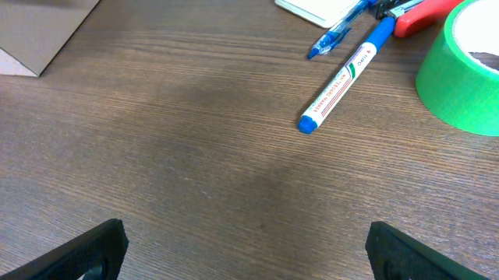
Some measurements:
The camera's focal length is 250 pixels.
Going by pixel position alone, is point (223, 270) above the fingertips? no
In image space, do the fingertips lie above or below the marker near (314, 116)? below
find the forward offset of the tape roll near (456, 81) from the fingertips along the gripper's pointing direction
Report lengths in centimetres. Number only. 9.5
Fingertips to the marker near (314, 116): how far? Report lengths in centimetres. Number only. 12.5
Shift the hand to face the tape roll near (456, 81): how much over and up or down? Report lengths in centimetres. 13.7 right / 3.8 up
